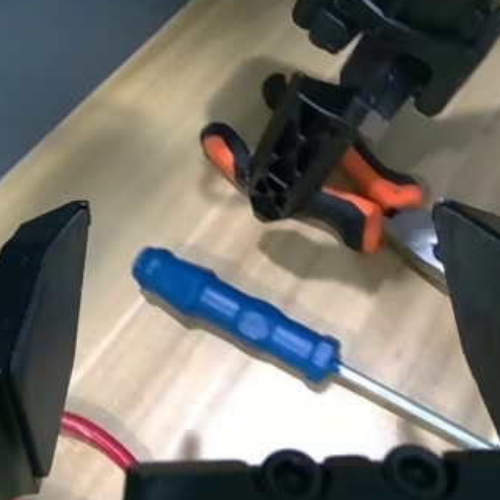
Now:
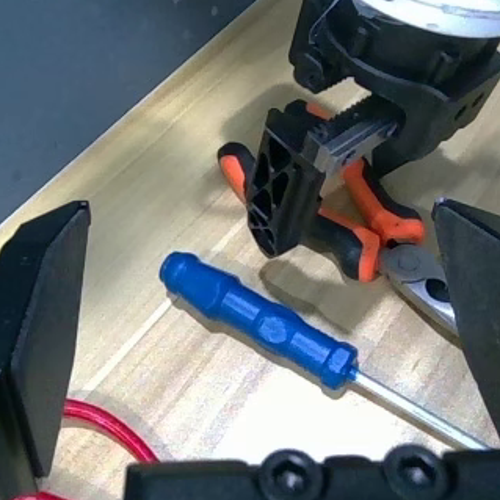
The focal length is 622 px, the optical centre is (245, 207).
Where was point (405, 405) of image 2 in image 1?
[389, 396]
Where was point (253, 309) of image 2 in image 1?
[231, 305]
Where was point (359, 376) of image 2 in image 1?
[343, 369]
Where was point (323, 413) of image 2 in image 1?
[307, 407]
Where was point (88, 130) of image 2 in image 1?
[48, 118]
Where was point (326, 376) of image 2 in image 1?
[310, 371]
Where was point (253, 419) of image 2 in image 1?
[236, 417]
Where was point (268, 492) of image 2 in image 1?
on the gripper
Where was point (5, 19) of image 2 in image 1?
out of view
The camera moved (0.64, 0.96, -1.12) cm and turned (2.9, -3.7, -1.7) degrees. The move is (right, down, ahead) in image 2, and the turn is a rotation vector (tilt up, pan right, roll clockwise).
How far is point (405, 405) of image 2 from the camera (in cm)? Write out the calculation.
Same point in image 1: (389, 396)
Lens distortion: small
Corrected for the turn = (389, 396) rotated by (-2.9, 3.7, 1.7) degrees = (429, 440)
Disparity in y = 440 − 405 = 35 px
Pixels from centre = 440 − 207 = 233 px
Depth = (focal length × move down − pixels from centre × move ahead) ÷ disparity = (622 × 0.96 − 233 × (-1.12)) ÷ 35 = (597.12 − (-260.96)) ÷ 35 = 858.08 ÷ 35 = 24.5 cm
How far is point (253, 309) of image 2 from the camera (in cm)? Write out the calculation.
Same point in image 1: (231, 305)
Lens distortion: small
Corrected for the turn = (231, 305) rotated by (-2.9, 3.7, 1.7) degrees = (268, 338)
Disparity in y = 338 − 309 = 29 px
Pixels from centre = 338 − 207 = 131 px
Depth = (focal length × move down − pixels from centre × move ahead) ÷ disparity = (622 × 0.96 − 131 × (-1.12)) ÷ 29 = (597.12 − (-146.72)) ÷ 29 = 743.84 ÷ 29 = 25.6 cm
